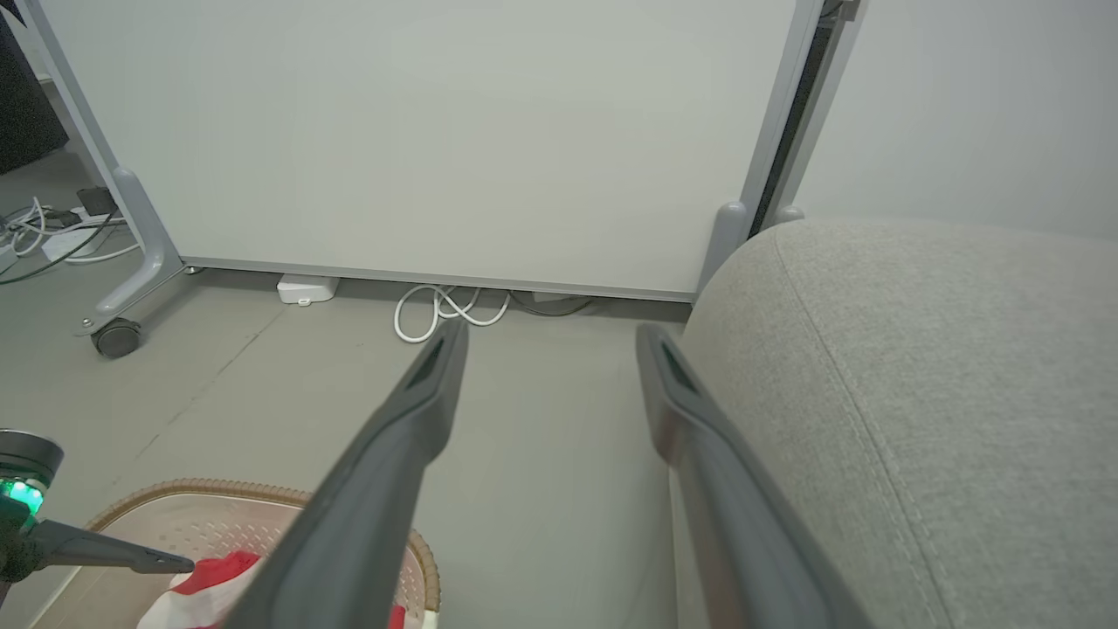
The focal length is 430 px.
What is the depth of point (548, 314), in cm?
77.7
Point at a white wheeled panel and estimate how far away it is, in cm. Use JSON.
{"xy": [437, 131], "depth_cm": 58.0}
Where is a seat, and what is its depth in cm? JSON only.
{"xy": [944, 392], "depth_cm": 18.3}
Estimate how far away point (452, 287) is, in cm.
81.8
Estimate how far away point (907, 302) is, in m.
0.233
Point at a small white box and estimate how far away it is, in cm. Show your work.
Pixel: (307, 286)
Edge pixels: (277, 289), (334, 292)
Size in pixels = √((334 − 277)² + (292 − 289)²) = 57 px
Physical size ≈ 9.9 cm
Depth = focal length × physical size / size in pixels = 430 × 9.9 / 57 = 74.7 cm
